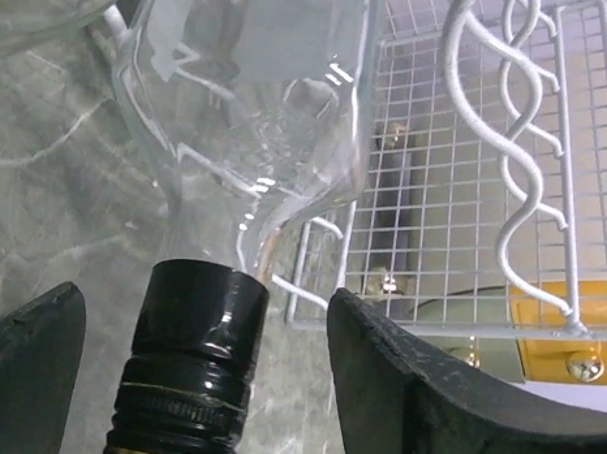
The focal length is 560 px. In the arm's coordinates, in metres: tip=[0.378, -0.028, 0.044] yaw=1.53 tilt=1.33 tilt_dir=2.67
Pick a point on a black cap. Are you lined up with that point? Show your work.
Black cap: at (181, 403)
Going straight down, the gripper lands at: (93, 300)
Gap right in the picture ≈ -0.029 m (measured parallel to the ground, though from here the point appears right of the landing spot)
Gap up in the picture ≈ -0.024 m
Picture right, in the arm's axes = (cos(yaw), sin(yaw)) = (cos(1.53), sin(1.53)) = (0.041, 0.999)
Picture up, in the arm's axes = (-sin(yaw), cos(yaw)) = (-0.999, 0.041)
Move = gap right × picture right + gap up × picture up = -0.029 × (0.041, 0.999) + (-0.024) × (-0.999, 0.041) = (0.023, -0.030) m
Target = tip + move = (0.378, -0.028) + (0.023, -0.030) = (0.401, -0.058) m
Distance to move = √(0.023² + (-0.030)²) = 0.038 m
Lined up (within 0.02 m)? 0.038 ≥ 0.02, so no
